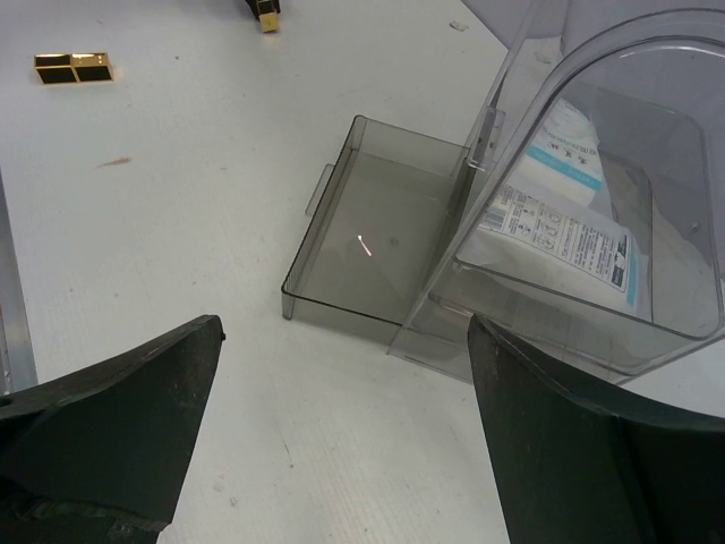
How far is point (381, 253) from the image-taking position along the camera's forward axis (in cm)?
46.1

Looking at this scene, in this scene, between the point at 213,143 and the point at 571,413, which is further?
the point at 213,143

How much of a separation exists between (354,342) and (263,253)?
0.416 ft

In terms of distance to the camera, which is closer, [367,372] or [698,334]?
[698,334]

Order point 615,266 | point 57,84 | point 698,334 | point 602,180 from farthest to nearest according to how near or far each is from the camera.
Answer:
point 57,84
point 602,180
point 615,266
point 698,334

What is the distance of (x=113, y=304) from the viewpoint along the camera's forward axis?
0.386m

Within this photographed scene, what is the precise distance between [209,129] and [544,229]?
39.0 centimetres

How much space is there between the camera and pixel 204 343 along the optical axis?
0.135 m

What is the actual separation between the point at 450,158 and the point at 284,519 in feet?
1.354

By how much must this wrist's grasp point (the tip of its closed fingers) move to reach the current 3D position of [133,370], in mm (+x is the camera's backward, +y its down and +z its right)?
(55, 3, -43)

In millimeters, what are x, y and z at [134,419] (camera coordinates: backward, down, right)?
(-93, 30, -49)

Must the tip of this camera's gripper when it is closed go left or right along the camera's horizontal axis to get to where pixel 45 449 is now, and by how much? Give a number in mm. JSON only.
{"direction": "left", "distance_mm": 43}

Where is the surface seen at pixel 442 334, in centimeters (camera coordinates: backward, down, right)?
(-34.8, 4.4, 6.2)

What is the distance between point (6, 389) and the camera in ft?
1.116

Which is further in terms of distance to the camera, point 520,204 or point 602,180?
point 602,180

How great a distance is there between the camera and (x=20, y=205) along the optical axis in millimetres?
420

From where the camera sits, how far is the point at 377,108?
0.578 meters

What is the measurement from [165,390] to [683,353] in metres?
0.299

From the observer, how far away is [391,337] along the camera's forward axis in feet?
1.263

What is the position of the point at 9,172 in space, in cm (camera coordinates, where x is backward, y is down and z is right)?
(-43.6, -10.5, -35.1)

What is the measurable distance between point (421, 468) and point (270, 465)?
0.121 m

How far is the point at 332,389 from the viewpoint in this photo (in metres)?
0.380

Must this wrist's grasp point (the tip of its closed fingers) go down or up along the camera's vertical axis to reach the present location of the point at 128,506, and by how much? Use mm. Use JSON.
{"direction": "down", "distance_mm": 31}

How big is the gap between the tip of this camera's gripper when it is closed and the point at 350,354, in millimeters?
255

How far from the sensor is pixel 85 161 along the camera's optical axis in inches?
18.04

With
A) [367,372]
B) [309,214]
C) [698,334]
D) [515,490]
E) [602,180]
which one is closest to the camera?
[515,490]

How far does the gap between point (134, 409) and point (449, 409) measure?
13.07 inches
